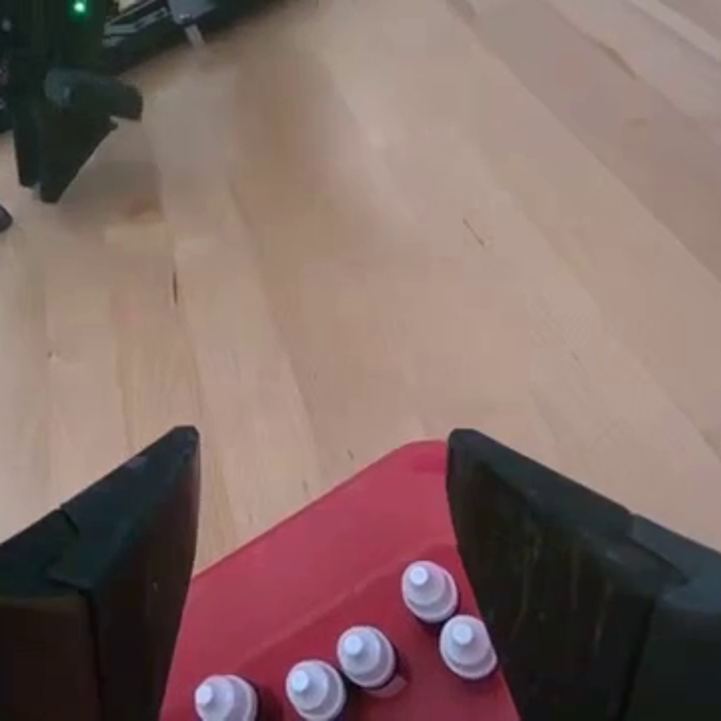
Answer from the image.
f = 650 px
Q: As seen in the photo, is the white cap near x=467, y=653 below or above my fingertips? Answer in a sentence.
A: In the photo, the white cap near x=467, y=653 is below the fingertips.
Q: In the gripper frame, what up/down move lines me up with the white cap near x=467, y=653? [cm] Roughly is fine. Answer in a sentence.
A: The up/down offset of the white cap near x=467, y=653 from the tool axis, in the gripper frame, is 10 cm down.
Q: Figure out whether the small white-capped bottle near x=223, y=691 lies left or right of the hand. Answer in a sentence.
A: With respect to the fingers, the small white-capped bottle near x=223, y=691 is located on the left.
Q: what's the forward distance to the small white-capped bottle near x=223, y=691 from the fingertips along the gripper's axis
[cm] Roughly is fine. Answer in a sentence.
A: Ignoring sideways offset, the small white-capped bottle near x=223, y=691 is ahead of the fingertips along the tool axis by 6 cm.
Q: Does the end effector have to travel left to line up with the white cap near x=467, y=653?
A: No
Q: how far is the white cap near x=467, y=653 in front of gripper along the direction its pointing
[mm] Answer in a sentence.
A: Depth-wise, along the approach, the white cap near x=467, y=653 lies in front of the fingers by 59 mm.
